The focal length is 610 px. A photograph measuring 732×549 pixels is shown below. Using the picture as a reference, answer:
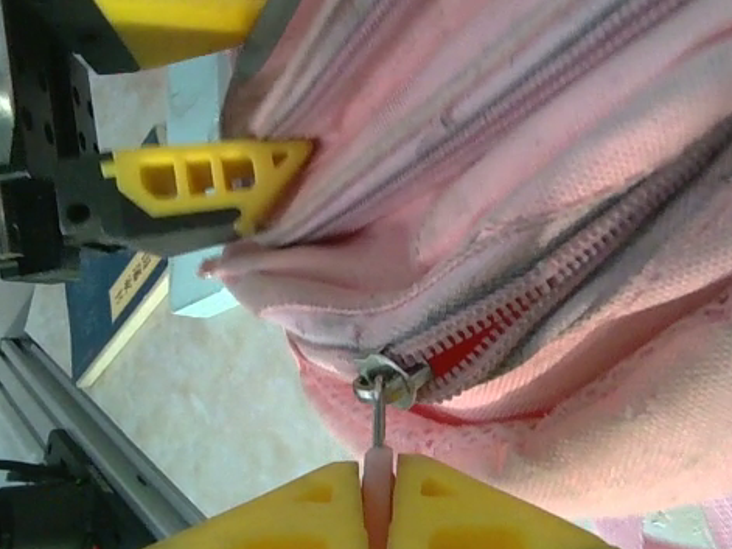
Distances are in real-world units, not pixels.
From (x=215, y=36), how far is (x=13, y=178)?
0.080 metres

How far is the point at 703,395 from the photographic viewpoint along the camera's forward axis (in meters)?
0.110

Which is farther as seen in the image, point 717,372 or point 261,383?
point 261,383

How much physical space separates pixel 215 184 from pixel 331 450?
173mm

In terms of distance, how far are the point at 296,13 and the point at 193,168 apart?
0.182 feet

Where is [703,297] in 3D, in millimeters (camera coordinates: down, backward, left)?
(4, -114, -63)

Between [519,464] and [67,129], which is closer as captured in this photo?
[519,464]

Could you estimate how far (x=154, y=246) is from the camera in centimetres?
17.7

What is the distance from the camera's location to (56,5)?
17.0cm

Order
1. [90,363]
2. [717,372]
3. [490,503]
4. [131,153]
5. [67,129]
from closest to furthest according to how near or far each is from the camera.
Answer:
[490,503], [717,372], [131,153], [67,129], [90,363]

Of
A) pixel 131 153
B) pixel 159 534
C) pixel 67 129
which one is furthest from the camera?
pixel 159 534

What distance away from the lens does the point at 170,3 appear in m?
0.181

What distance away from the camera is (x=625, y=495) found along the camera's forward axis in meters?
0.120

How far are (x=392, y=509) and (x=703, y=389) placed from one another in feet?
0.220

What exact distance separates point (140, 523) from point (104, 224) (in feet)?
1.068

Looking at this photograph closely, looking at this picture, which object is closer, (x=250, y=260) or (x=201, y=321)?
(x=250, y=260)

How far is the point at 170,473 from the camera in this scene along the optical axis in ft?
1.332

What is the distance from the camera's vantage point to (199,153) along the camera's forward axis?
17.5 centimetres

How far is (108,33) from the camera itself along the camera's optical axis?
0.192 metres

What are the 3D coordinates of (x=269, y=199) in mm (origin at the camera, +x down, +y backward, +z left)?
(-23, -186, 29)

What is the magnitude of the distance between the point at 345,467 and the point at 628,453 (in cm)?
6.0

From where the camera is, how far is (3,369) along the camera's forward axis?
0.668m

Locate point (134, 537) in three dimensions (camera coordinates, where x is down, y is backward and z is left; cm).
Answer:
(18.1, -42.0, 15.9)
